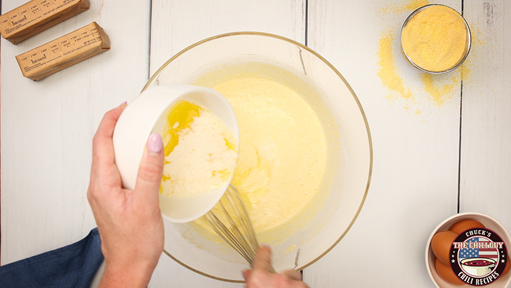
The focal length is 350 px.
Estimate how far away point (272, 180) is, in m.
0.429
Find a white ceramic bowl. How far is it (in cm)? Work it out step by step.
Position in the image: (154, 122)
Endpoints: (161, 85), (174, 222)
Apparent size = √((174 − 161)² + (222 − 85)²) = 138 px
Real size ≈ 11.9 cm
Depth = focal length × real size ÷ apparent size = 350 × 11.9 ÷ 138 = 30.2 cm
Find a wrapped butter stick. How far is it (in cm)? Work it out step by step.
Position in the image: (63, 52)
Endpoints: (21, 69), (105, 34)
Apparent size = √((105 − 21)² + (69 − 34)²) = 91 px
Real size ≈ 11.6 cm
Depth = focal length × real size ÷ apparent size = 350 × 11.6 ÷ 91 = 44.6 cm
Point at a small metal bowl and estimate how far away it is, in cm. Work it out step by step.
Position in the image: (450, 69)
Endpoints: (400, 31), (469, 51)
Apparent size = √((469 − 400)² + (51 − 31)²) = 72 px
Real size ≈ 8.7 cm
Depth = focal length × real size ÷ apparent size = 350 × 8.7 ÷ 72 = 42.3 cm
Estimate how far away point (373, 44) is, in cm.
45.1
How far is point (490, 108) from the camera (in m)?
0.454
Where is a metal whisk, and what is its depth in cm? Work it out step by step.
Position in the image: (234, 224)
Endpoints: (222, 197), (251, 263)
Apparent size = √((251 − 222)² + (263 − 197)²) = 72 px
Real size ≈ 9.1 cm
Depth = focal length × real size ÷ apparent size = 350 × 9.1 ÷ 72 = 44.2 cm
